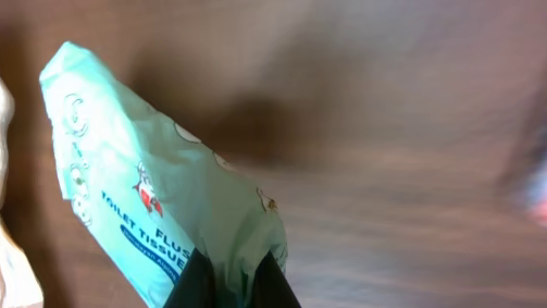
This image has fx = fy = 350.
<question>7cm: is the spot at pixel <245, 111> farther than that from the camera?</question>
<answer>yep</answer>
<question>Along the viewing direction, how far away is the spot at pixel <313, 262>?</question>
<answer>19.0cm or so.</answer>
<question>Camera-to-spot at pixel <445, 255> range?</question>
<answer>17.9cm or so.</answer>
